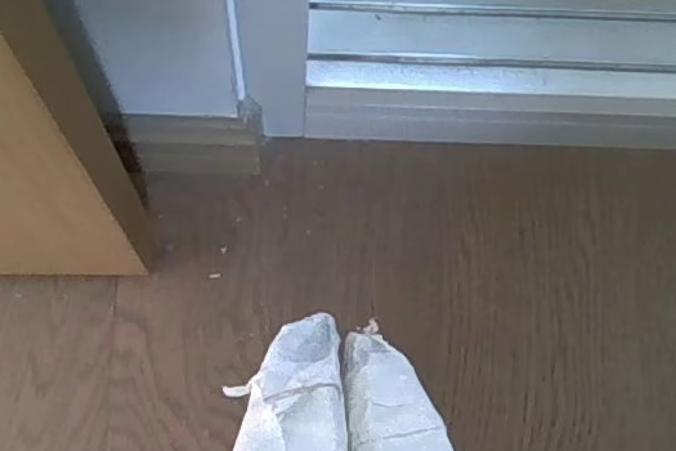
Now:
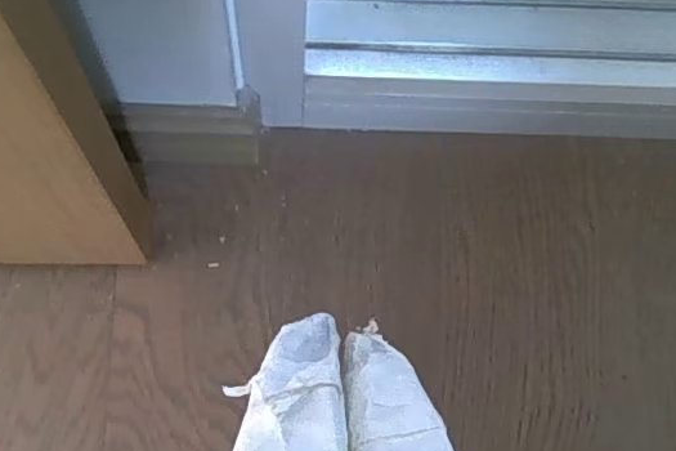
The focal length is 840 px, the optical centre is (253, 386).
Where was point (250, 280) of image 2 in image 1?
[251, 290]
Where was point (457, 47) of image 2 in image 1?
[460, 57]
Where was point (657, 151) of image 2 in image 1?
[659, 161]
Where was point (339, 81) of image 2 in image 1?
[341, 92]
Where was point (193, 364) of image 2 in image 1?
[194, 374]
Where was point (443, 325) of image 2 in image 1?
[445, 336]
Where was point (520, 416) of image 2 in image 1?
[522, 428]
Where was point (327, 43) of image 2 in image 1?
[329, 54]
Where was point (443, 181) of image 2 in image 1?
[445, 191]
